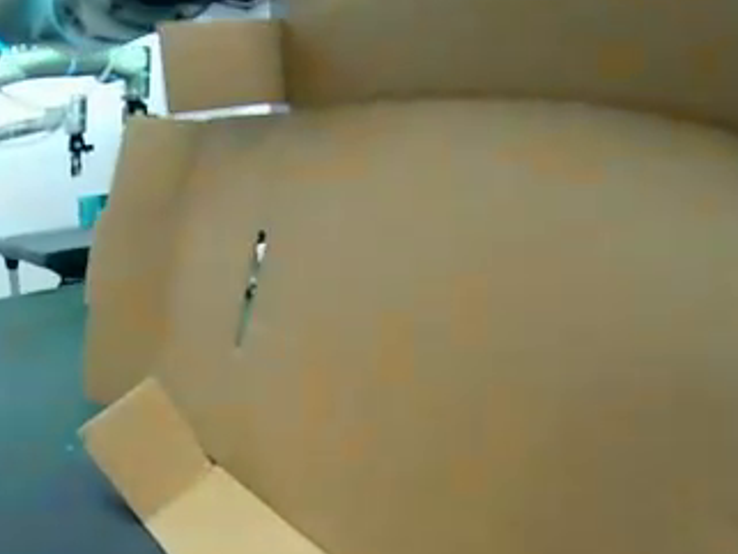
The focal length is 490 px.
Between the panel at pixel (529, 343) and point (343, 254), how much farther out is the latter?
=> Roughly 41 mm.
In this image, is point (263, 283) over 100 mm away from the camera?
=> yes
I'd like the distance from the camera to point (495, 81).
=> 115 mm or so.
